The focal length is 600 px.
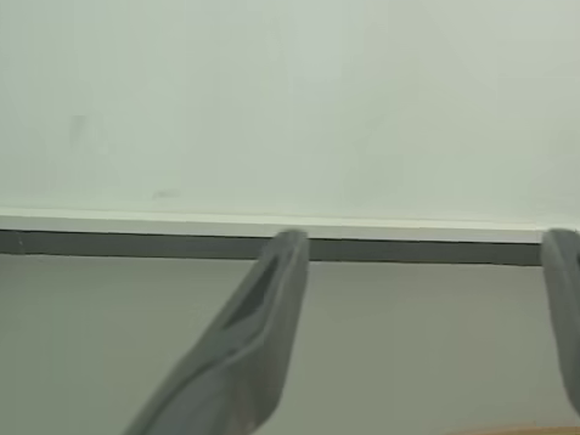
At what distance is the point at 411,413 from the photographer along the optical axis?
615 millimetres

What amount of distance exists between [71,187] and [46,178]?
0.03 meters

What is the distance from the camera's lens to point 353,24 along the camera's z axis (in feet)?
2.03

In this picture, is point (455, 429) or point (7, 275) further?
point (7, 275)

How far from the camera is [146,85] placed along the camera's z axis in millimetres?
683

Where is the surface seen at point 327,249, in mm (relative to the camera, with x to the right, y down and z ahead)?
(54, 43, 789)

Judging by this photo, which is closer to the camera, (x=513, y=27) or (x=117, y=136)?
(x=513, y=27)

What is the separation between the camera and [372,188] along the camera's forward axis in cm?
73.0

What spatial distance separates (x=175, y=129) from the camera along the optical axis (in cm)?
71.0

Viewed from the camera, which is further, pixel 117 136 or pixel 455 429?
pixel 117 136

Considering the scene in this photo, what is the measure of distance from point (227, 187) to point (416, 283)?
27.2 cm

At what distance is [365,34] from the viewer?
623 mm

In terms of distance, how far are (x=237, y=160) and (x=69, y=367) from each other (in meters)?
0.29

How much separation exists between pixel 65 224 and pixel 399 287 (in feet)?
1.38

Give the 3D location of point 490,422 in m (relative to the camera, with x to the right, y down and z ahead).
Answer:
(0.216, 0.223, 0.599)

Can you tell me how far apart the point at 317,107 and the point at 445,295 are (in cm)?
29.5

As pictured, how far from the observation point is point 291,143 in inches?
27.78

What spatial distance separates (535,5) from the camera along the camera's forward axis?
22.88 inches

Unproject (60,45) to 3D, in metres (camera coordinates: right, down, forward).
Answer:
(-0.231, -0.178, 0.667)

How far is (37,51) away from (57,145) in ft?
0.36

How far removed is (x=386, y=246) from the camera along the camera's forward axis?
0.78m
